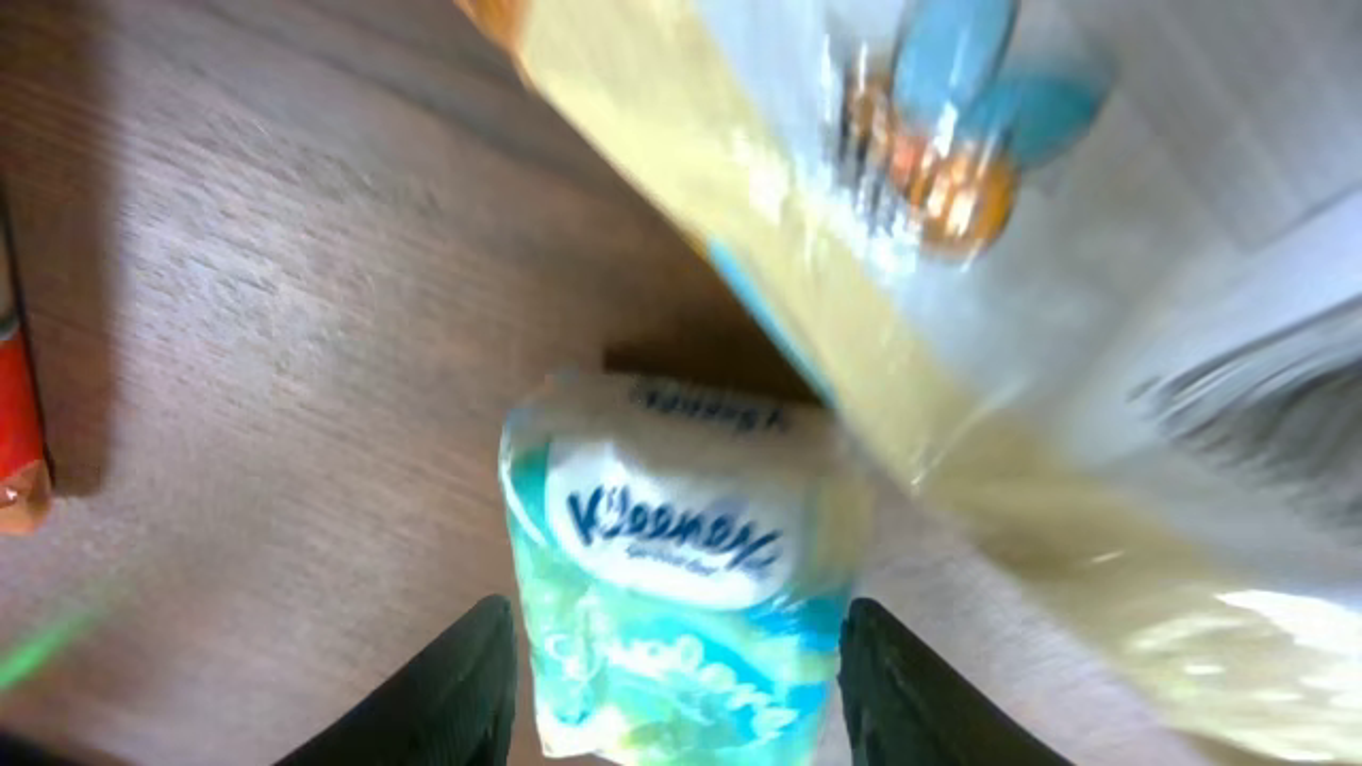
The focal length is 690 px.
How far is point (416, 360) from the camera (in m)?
0.129
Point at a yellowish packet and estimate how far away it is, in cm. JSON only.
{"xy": [854, 277], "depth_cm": 9.5}
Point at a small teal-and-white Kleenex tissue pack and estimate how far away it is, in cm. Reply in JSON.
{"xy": [682, 575], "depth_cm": 9.1}
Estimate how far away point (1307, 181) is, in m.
0.078
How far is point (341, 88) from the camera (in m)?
0.106
